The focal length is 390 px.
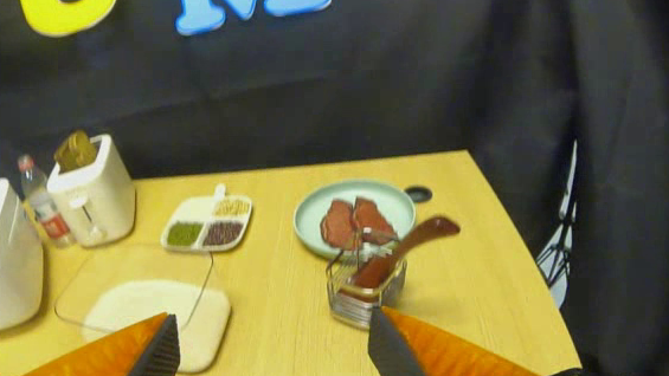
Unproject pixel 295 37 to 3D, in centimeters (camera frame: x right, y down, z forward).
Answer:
(-7.3, -35.3, 73.0)

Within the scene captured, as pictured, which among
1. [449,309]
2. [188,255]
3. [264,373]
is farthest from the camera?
[188,255]

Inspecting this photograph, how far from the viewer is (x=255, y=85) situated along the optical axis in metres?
0.785

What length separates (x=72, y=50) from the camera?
66.2 cm

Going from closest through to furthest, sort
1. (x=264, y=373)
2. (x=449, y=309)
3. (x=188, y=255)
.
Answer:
1. (x=264, y=373)
2. (x=449, y=309)
3. (x=188, y=255)

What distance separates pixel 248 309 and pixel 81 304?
0.922 feet

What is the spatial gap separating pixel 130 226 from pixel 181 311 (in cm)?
27.4

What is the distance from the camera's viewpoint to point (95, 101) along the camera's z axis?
2.440 ft

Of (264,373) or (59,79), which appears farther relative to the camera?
(59,79)

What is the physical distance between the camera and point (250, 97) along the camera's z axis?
798 millimetres

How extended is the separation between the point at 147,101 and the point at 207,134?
0.551 ft

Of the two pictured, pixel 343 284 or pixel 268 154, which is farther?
pixel 268 154

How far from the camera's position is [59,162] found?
22.01 inches

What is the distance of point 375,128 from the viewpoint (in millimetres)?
857

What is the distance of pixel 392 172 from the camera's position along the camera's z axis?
751 millimetres

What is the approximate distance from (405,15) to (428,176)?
14.91 inches

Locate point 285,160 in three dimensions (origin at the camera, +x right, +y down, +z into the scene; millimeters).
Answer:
(-113, -74, 891)

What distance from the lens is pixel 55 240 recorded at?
1.927 ft

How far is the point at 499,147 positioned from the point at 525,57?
9.51 inches

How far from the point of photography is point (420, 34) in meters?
0.739

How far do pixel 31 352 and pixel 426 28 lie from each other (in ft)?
3.263

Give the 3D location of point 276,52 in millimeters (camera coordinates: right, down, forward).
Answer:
(-115, -322, 747)

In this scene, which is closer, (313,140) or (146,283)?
(146,283)
